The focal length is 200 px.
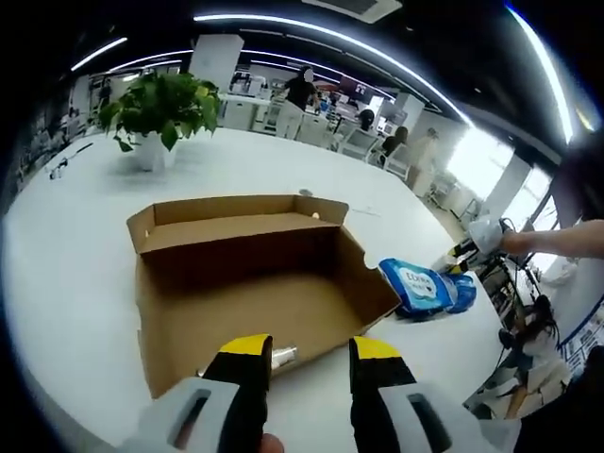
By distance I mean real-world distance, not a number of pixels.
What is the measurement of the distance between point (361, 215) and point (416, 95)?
5.537 metres

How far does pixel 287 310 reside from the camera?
27.4cm

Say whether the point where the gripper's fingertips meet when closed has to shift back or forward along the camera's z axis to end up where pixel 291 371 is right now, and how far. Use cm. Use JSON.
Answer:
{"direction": "forward", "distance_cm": 9.0}

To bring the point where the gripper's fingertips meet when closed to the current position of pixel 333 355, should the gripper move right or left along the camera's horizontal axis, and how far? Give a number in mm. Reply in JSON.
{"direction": "right", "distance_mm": 34}

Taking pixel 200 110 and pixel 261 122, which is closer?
pixel 200 110

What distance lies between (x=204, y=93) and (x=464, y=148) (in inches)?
204.03

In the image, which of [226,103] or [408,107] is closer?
[226,103]

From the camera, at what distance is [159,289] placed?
0.655ft

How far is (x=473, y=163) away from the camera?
3084 millimetres

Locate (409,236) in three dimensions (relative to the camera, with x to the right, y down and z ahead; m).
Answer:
(0.312, -0.029, 0.581)

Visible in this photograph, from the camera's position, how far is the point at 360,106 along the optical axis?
8.143ft

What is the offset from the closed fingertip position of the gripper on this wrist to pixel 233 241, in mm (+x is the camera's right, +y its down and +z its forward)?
(-91, -56, 103)

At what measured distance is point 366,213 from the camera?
58.2cm

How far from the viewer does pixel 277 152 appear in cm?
73.9

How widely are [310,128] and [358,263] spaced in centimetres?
282.5

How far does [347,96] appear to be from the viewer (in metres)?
2.366

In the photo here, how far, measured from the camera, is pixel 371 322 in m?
0.274

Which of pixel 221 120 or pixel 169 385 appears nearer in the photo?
pixel 169 385

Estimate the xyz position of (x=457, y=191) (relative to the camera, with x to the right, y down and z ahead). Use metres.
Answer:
(3.216, -1.200, 3.399)

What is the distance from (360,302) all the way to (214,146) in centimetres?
72.0

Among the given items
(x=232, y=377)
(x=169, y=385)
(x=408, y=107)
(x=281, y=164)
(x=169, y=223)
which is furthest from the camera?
(x=408, y=107)

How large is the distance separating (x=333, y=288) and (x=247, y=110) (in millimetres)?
2999

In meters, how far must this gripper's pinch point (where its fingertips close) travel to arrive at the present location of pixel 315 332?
0.153

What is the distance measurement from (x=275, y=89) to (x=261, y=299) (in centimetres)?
573.8

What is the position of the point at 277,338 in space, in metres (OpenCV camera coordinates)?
(-0.044, 0.121, 0.238)

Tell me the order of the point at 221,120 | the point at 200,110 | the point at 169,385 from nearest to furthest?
the point at 169,385
the point at 200,110
the point at 221,120

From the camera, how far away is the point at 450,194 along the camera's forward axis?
3469 mm
